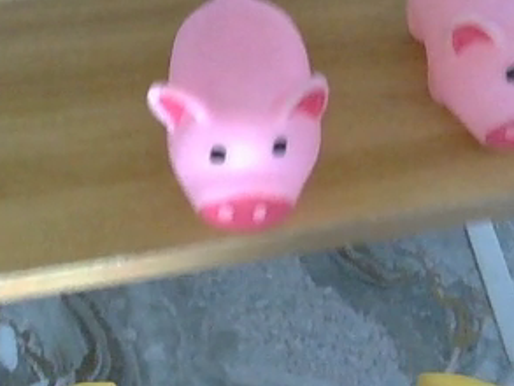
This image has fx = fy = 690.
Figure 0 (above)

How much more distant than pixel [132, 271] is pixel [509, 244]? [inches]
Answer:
6.6 in.
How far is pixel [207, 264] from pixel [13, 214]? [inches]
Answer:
1.7 in.
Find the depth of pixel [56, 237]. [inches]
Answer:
5.6 in.
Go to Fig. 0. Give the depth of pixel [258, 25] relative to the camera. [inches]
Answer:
5.4 in.
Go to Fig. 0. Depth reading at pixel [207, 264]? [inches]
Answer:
5.8 in.
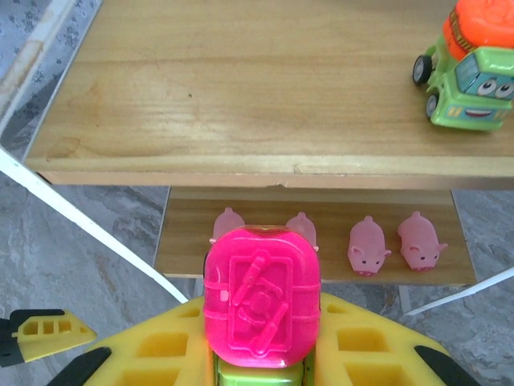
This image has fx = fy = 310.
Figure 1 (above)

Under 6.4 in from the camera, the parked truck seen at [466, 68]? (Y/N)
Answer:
Y.
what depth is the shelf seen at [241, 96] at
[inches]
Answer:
6.1 in.
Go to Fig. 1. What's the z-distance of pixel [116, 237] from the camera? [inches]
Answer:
19.1 in.
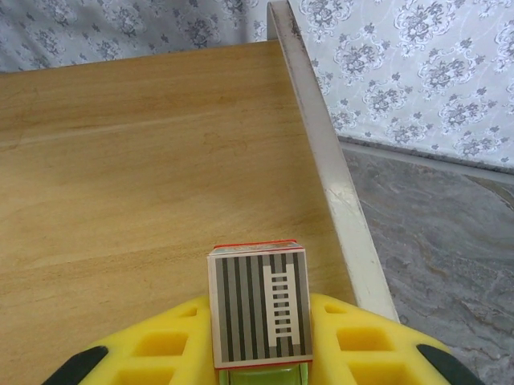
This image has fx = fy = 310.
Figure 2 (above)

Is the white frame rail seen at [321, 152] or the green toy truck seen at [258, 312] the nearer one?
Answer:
The green toy truck.
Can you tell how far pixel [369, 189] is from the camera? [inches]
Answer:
20.6 in.
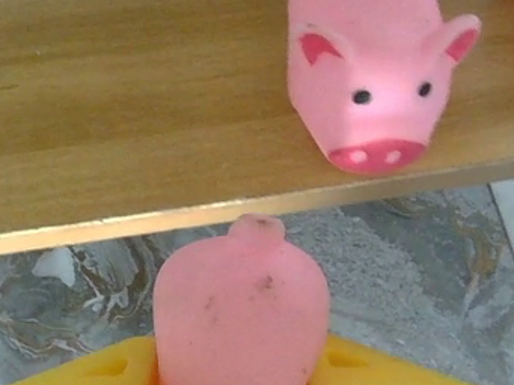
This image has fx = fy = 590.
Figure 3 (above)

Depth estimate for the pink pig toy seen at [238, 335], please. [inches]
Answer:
3.0 in.
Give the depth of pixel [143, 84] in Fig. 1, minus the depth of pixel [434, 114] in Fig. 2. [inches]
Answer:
-12.7 in.
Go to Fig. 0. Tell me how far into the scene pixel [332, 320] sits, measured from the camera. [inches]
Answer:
11.7 in.
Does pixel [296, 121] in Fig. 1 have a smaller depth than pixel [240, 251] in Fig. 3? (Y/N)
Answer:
N.
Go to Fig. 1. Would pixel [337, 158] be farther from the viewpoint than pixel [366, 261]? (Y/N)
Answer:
N.
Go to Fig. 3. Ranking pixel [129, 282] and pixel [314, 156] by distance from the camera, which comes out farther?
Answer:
Pixel [129, 282].
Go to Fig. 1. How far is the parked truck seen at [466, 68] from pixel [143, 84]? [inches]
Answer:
5.8 in.
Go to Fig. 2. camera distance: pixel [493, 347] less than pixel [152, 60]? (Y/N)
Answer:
N.
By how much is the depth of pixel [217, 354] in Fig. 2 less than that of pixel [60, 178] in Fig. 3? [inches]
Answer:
1.9 in.
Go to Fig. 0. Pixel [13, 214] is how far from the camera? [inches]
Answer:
5.7 in.
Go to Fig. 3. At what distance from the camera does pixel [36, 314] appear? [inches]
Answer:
10.6 in.
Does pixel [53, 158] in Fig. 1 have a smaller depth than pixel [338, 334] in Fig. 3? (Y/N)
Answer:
Y.
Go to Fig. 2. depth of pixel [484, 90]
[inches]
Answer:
16.9 in.
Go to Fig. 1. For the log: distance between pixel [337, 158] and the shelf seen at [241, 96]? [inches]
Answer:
2.2 in.
